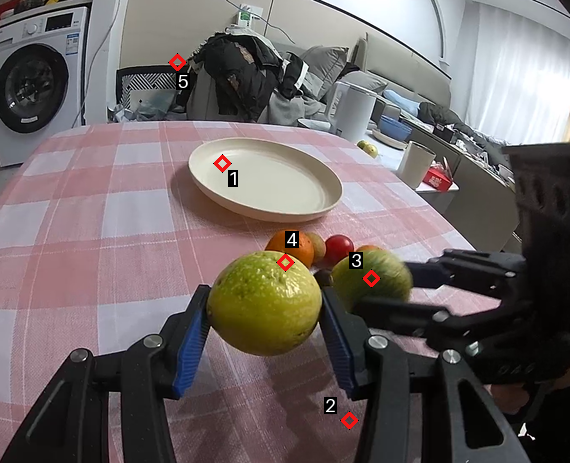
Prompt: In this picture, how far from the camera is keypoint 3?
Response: Roughly 14.6 cm.

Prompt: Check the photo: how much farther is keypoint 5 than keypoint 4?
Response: Roughly 132.2 cm.

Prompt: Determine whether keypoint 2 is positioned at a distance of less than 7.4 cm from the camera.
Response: Nope.

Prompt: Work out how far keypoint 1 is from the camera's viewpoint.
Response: Roughly 33.8 cm.

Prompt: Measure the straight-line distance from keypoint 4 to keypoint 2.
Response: Roughly 12.3 cm.

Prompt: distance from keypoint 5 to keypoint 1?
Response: Roughly 168.6 cm.

